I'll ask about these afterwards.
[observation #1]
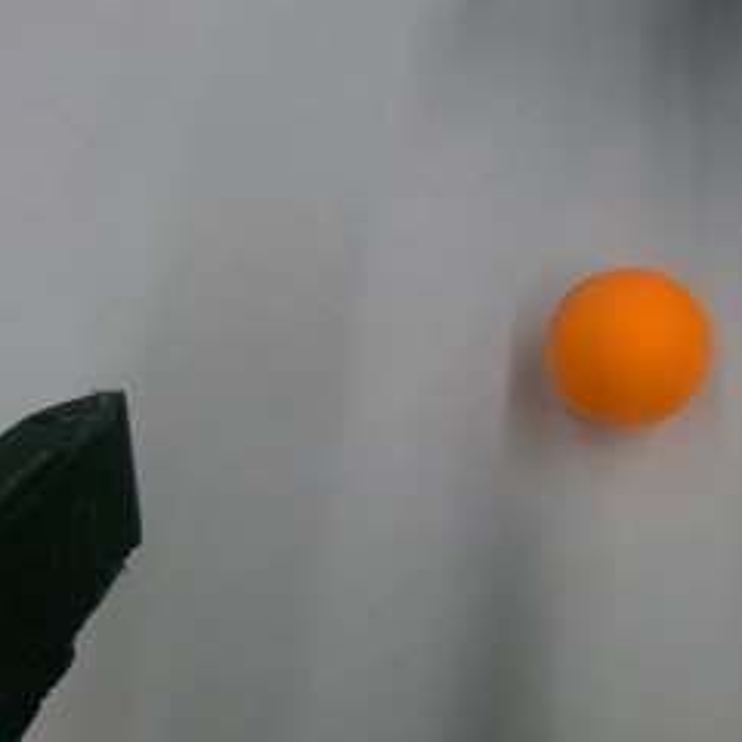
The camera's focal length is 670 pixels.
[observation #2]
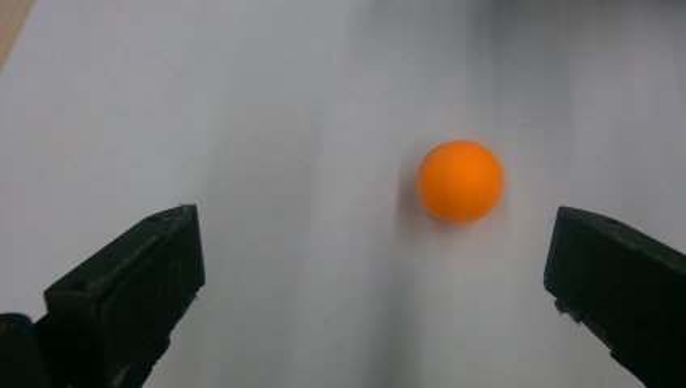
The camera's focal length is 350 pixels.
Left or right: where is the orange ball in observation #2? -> Right
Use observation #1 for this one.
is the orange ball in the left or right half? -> Right
